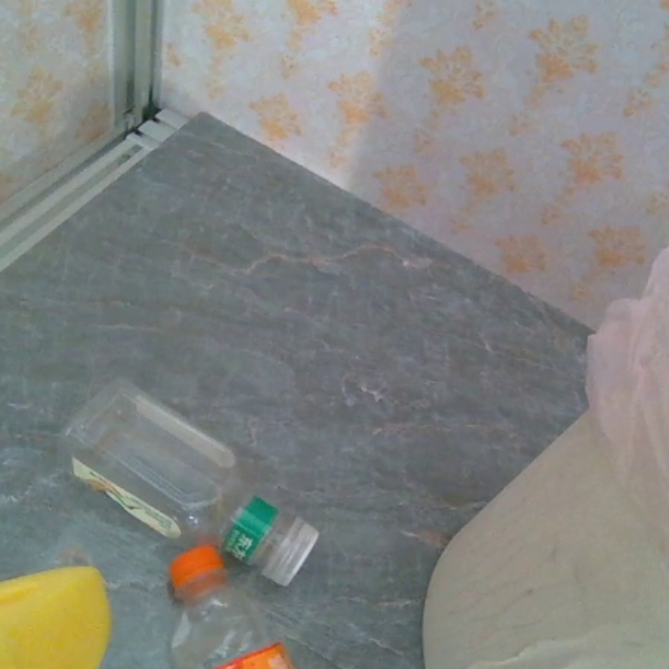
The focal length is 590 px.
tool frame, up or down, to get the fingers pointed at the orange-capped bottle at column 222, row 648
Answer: down
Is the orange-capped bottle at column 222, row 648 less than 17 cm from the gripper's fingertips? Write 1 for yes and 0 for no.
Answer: 0
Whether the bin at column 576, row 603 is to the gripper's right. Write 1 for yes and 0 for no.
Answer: 1
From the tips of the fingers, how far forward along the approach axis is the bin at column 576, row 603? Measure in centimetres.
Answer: 10.7 cm
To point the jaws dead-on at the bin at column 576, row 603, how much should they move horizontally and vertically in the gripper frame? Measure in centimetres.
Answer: right by 7.5 cm, down by 12.2 cm
